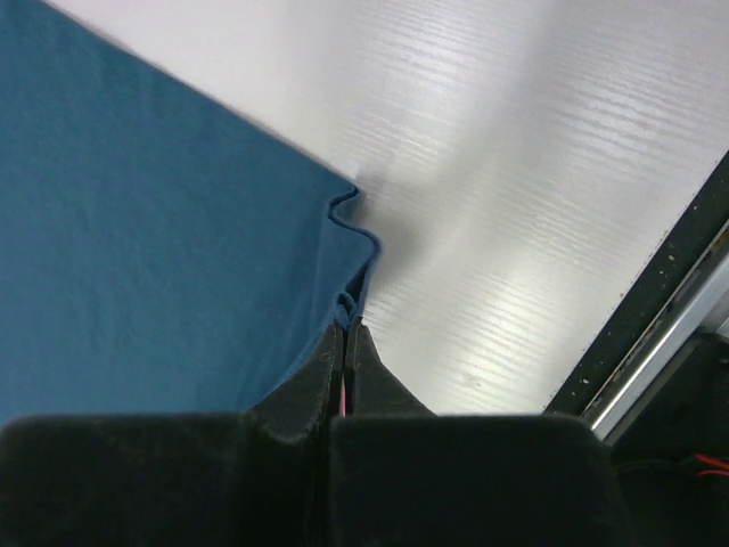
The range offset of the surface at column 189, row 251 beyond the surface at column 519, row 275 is five centimetres.
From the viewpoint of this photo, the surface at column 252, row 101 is twenty-three centimetres away.
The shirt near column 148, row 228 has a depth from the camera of twenty-eight centimetres.
